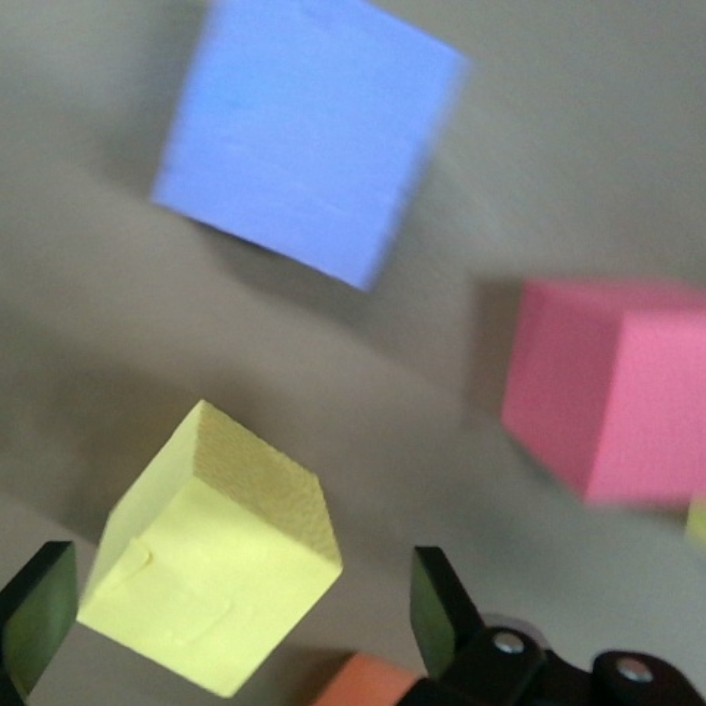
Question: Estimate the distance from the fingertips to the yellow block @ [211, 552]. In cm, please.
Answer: Something like 1.4 centimeters.

